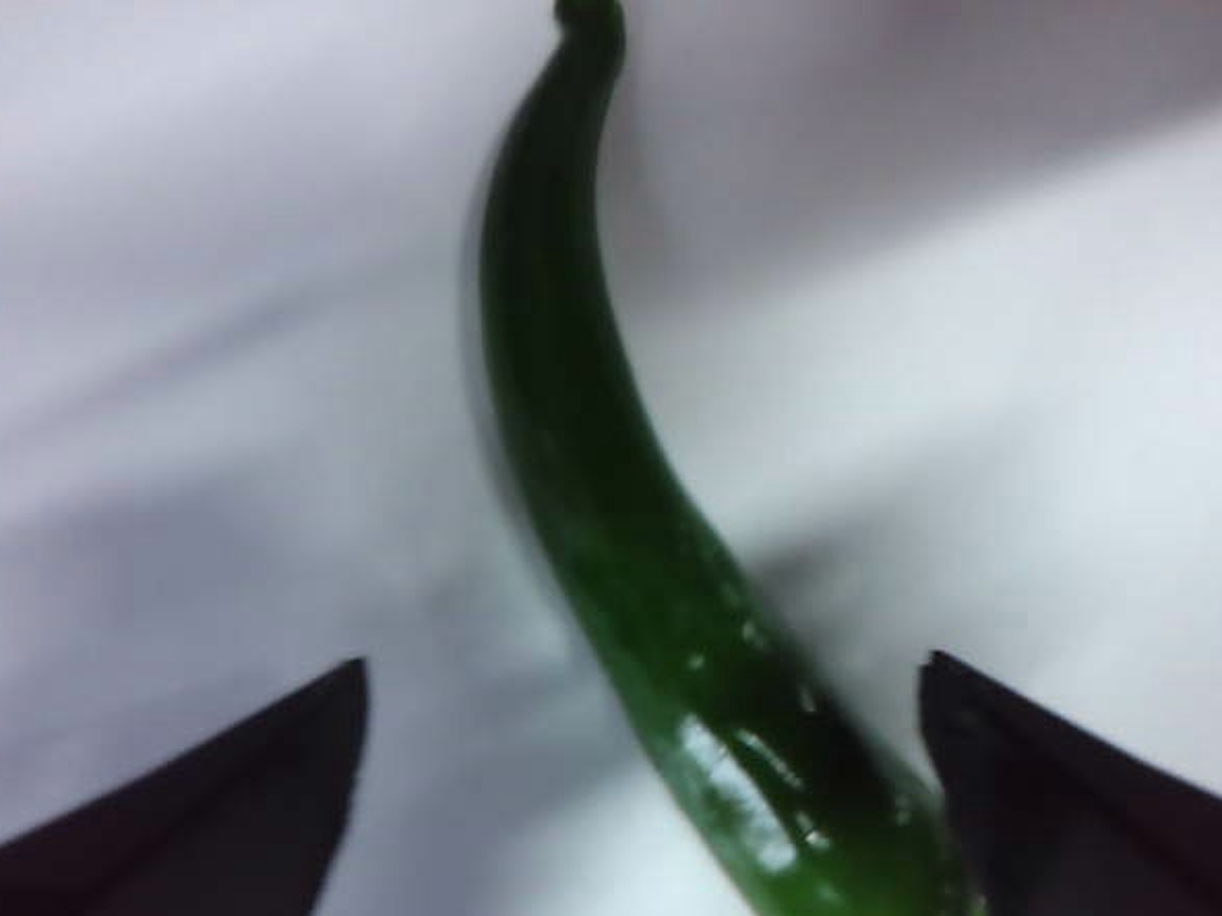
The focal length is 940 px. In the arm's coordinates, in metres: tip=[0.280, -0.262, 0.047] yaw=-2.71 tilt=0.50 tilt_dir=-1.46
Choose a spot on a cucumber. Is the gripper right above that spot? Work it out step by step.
Cucumber: pixel (675, 621)
Spot straight below the gripper: (645, 687)
Error right in the image ≈ 0.003 m
Error up in the image ≈ 0.010 m
Image right, in the arm's axes = (cos(yaw), sin(yaw)) = (cos(-2.71), sin(-2.71)) = (-0.908, -0.418)
Image up, in the arm's axes = (-sin(yaw), cos(yaw)) = (0.418, -0.908)
Move = error right * image right + error up * image up = 0.003 * (-0.908, -0.418) + 0.010 * (0.418, -0.908) = (0.001, -0.010) m
New position = tip + move = (0.280, -0.262) + (0.001, -0.010) = (0.281, -0.272) m
Distance to move = sqrt(0.001^2 + (-0.010)^2) = 0.010 m
Lined up (within 0.02 m)? 0.010 < 0.02, so yes
